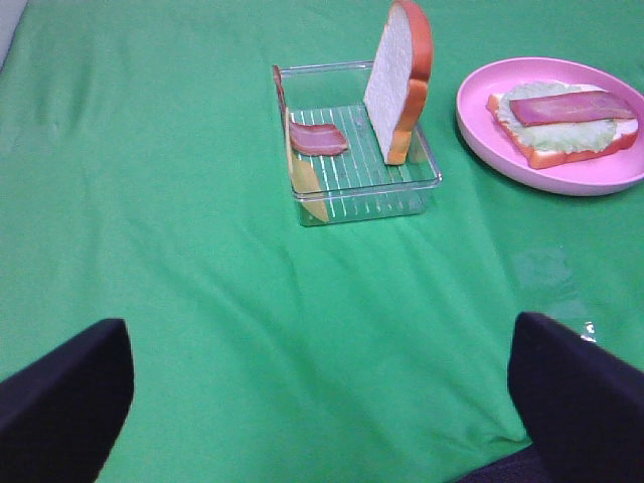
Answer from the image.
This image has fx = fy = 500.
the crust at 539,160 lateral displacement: 8.8 in to the right
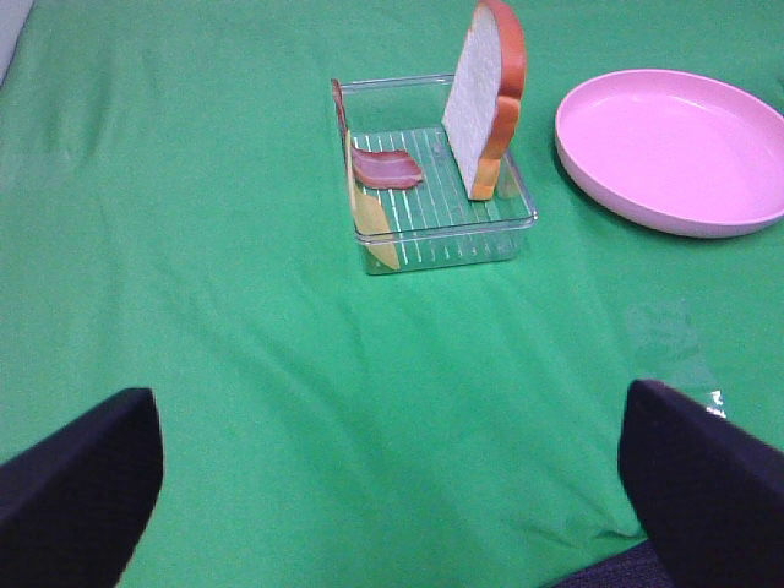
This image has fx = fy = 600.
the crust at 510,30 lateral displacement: 3.6 in to the right
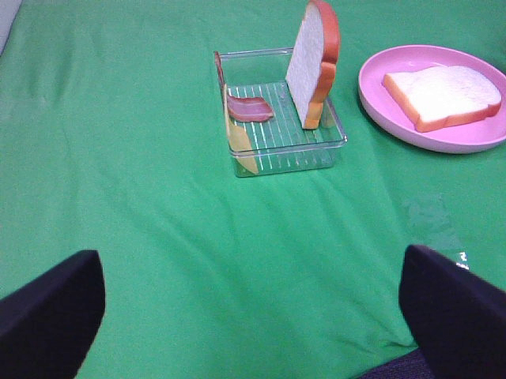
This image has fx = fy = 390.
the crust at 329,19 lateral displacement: 3.6 in to the right
